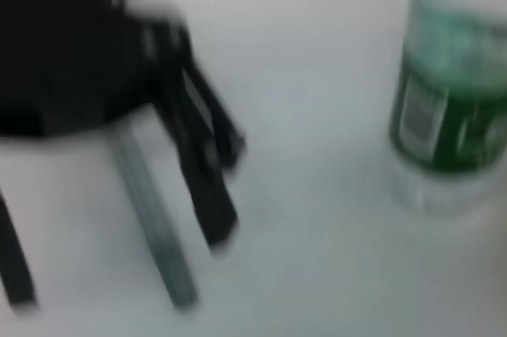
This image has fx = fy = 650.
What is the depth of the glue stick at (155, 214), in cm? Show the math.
Actual span ≈ 1.5 cm
Edges: (138, 221), (165, 211)
Span in the image = √((165 - 138)² + (221 - 211)²) = 29 px
Depth = focal length · actual span / span in the image = 650 · 1.5 / 29 = 33.6 cm
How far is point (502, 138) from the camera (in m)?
0.299
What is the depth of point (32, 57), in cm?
21.1
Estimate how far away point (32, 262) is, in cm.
32.5
